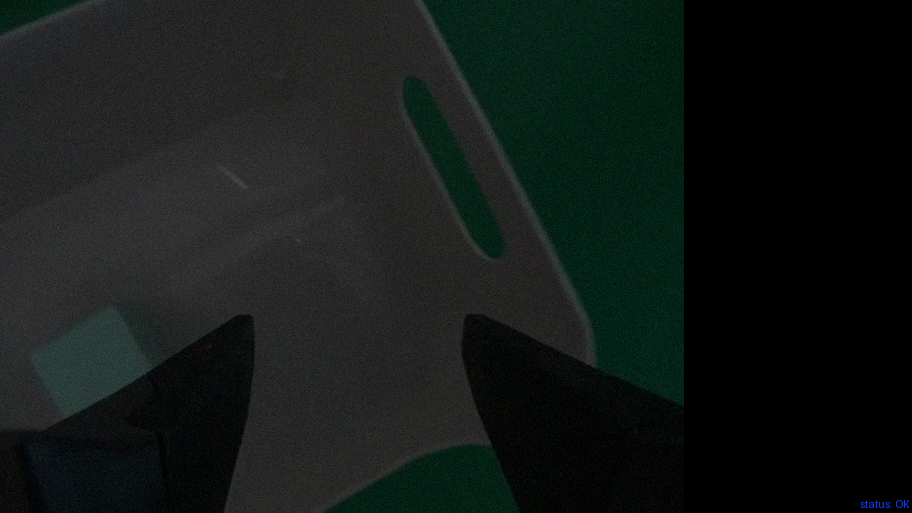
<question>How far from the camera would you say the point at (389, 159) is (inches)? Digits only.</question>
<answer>6.4</answer>
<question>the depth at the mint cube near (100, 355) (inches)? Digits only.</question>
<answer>5.5</answer>
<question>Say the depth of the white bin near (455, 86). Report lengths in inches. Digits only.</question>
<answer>4.5</answer>
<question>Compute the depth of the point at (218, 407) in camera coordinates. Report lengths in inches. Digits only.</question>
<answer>3.1</answer>
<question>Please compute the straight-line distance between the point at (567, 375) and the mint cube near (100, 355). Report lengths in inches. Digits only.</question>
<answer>5.1</answer>
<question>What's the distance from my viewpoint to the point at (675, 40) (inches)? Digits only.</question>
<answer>8.7</answer>
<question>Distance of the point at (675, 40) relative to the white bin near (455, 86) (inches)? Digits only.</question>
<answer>6.9</answer>
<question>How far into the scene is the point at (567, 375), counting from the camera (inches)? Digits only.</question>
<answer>3.0</answer>
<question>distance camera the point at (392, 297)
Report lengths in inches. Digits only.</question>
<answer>7.3</answer>
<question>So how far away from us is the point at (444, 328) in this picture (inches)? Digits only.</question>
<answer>7.3</answer>
